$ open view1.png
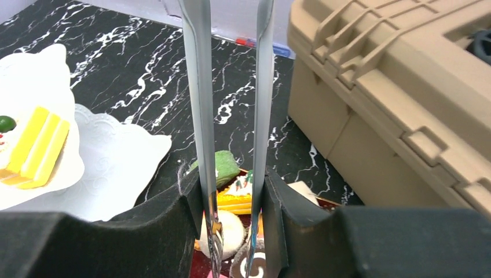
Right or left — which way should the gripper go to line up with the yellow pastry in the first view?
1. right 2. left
2
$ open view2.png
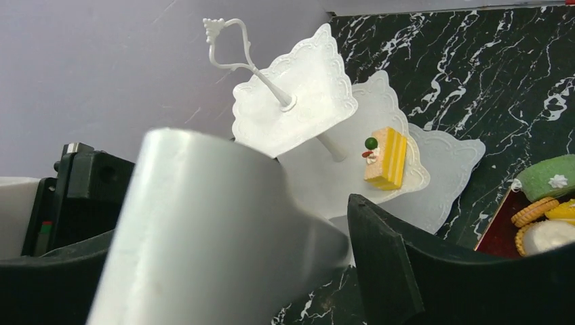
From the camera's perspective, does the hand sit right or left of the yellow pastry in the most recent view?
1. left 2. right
1
